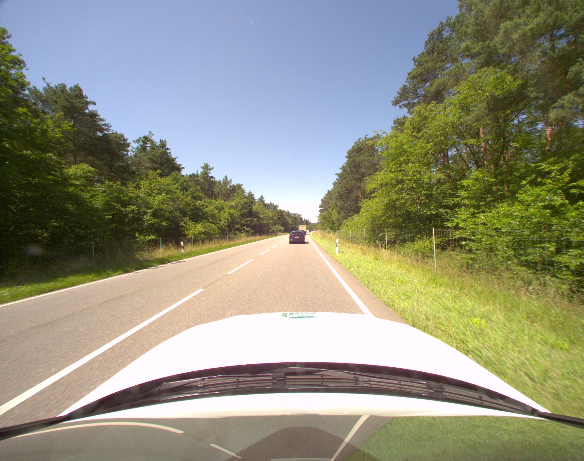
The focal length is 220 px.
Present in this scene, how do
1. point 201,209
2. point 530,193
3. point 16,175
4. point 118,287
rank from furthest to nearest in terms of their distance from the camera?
point 201,209
point 16,175
point 530,193
point 118,287

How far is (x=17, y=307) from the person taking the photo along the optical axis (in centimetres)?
459

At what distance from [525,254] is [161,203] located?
2758 centimetres

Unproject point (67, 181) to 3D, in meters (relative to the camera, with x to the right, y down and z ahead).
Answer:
(-13.51, -2.77, 12.92)

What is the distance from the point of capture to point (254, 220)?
2086 inches

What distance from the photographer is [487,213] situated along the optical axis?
415 inches

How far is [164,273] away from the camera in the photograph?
318 inches

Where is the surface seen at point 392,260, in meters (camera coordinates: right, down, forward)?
(4.25, 1.35, 9.64)

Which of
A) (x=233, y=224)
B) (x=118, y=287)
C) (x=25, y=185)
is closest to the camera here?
(x=118, y=287)

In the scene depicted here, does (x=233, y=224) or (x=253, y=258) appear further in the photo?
(x=233, y=224)

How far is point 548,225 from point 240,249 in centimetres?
1724

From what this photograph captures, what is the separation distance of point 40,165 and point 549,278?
2076 cm

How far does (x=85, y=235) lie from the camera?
1370 centimetres

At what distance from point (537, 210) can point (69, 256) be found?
22571 mm

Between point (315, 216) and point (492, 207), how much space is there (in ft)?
186

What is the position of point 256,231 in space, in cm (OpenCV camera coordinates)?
(-1026, 55, 5723)

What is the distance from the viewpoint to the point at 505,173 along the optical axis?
1173 centimetres

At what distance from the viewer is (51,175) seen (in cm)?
1239

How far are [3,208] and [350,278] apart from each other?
58.6 feet

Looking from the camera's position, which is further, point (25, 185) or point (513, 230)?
point (25, 185)

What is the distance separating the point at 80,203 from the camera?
12.0m

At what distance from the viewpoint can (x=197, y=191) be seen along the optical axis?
40211 mm

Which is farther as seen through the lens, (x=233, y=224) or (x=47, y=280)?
(x=233, y=224)
